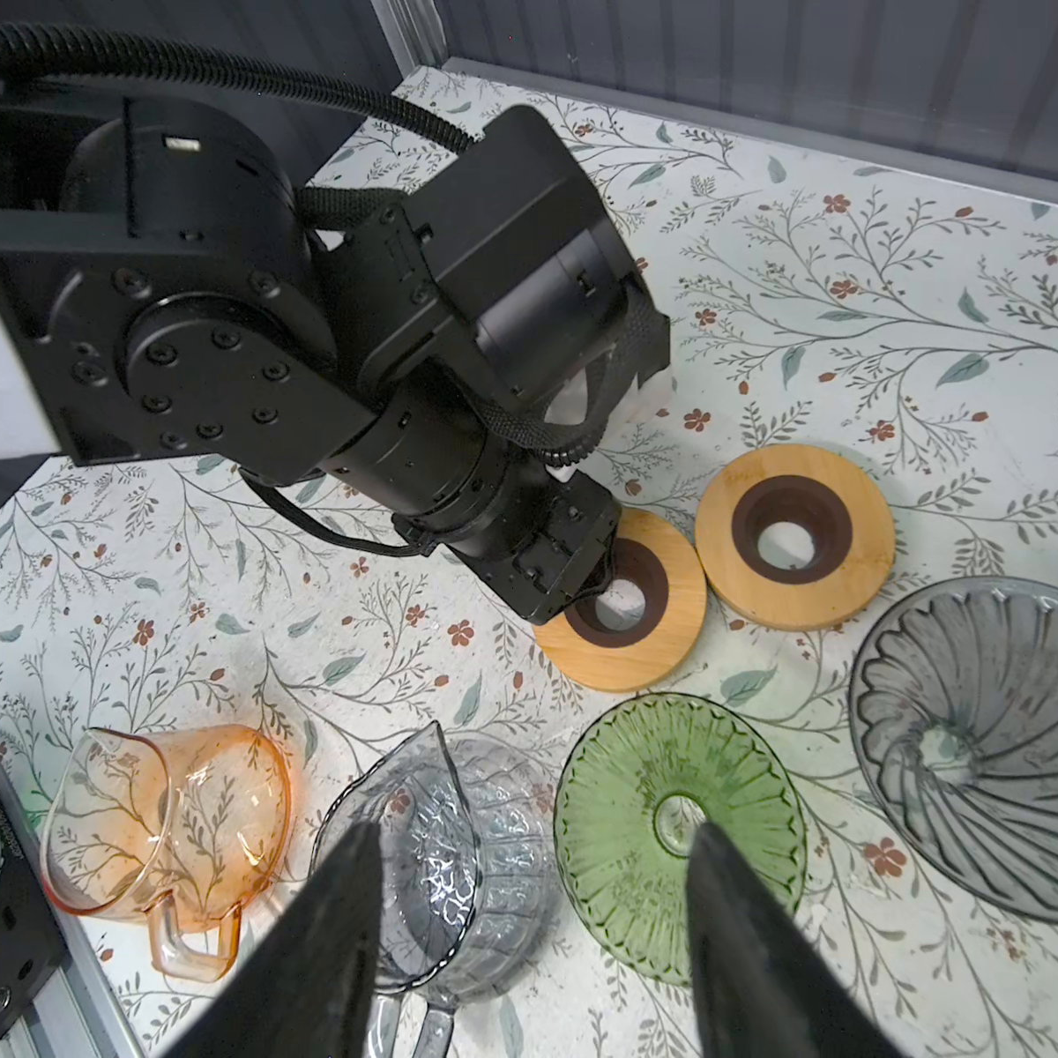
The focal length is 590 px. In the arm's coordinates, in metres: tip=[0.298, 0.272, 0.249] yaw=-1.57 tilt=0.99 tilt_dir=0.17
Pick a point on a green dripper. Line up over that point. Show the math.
Green dripper: pixel (626, 789)
Going straight down, the gripper lands at: (648, 859)
Gap right in the picture: about -0.006 m
Gap up in the picture: about 0.027 m
Picture right, in the arm's axes = (cos(yaw), sin(yaw)) = (cos(-1.57), sin(-1.57)) = (0.001, -1.000)
Picture up, in the arm's axes = (-sin(yaw), cos(yaw)) = (1.000, 0.001)
Move = gap right * picture right + gap up * picture up = -0.006 * (0.001, -1.000) + 0.027 * (1.000, 0.001) = (0.027, 0.006) m
Goal = tip + move = (0.298, 0.272) + (0.027, 0.006) = (0.325, 0.278) m
Length of the move = sqrt(0.027^2 + 0.006^2) = 0.028 m
Lined up to begin with (within 0.02 m)? 0.028 >= 0.02, so no
